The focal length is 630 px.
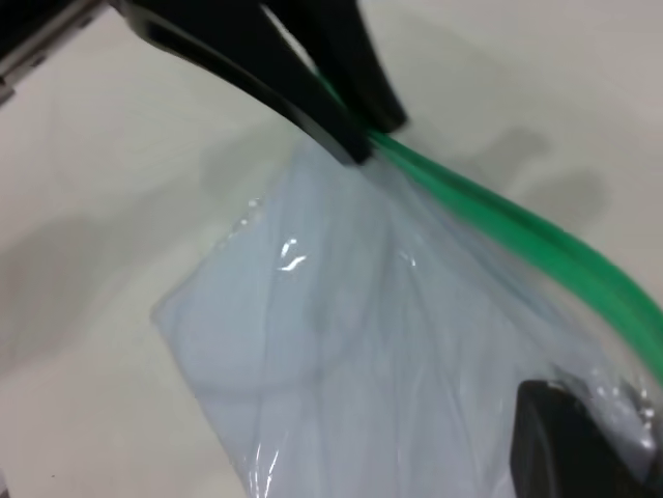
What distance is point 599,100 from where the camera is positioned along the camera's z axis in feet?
1.052

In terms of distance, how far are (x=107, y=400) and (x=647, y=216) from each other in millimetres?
306

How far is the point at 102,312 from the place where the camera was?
1.339 feet

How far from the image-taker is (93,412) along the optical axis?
37.6 centimetres

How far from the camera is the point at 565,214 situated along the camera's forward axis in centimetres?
30.1

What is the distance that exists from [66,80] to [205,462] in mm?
367

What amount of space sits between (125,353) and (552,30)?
309mm

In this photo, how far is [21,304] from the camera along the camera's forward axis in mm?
447

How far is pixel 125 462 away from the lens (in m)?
0.351

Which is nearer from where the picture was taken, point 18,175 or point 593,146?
point 593,146

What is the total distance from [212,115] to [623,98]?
0.856ft

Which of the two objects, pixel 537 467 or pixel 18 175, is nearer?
pixel 537 467

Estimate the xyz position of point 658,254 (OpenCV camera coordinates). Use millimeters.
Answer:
(144, 0, 275)

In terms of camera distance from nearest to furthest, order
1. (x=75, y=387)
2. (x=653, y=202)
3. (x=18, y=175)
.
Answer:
(x=653, y=202), (x=75, y=387), (x=18, y=175)

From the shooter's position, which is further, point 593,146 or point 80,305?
point 80,305

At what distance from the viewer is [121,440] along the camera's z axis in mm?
359

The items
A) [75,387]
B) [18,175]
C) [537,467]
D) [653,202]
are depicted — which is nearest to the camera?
[537,467]

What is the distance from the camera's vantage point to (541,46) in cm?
35.0

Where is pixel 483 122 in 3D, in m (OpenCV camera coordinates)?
(0.086, -0.072, 0.344)

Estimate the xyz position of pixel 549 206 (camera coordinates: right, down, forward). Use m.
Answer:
(0.108, -0.023, 0.307)

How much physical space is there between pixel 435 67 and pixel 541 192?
111 millimetres

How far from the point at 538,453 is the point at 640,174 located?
0.230 meters

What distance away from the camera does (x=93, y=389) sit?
1.260 feet
